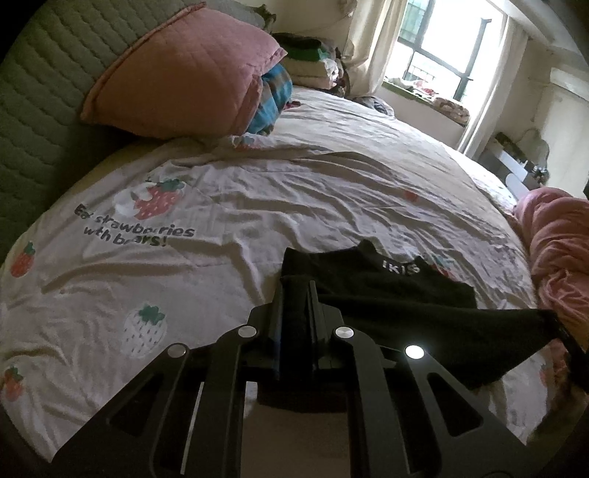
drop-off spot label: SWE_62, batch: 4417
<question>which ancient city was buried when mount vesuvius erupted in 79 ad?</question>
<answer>pompeii</answer>
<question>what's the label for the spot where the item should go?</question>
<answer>the drop-off spot label is SWE_62.</answer>
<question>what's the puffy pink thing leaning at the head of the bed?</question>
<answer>a pillow</answer>
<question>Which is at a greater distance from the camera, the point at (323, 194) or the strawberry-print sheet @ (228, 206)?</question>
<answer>The point at (323, 194)</answer>
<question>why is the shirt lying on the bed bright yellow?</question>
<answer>it isn't yellow, the shirt on the bed is black.</answer>
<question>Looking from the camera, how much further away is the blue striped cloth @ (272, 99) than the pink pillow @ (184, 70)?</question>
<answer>9.0 inches</answer>
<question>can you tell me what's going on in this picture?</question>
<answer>a dark gripper reaches over a bed where a piece of clothing is laid out, with bedding piled around and daylight coming in from the far side of the room.</answer>
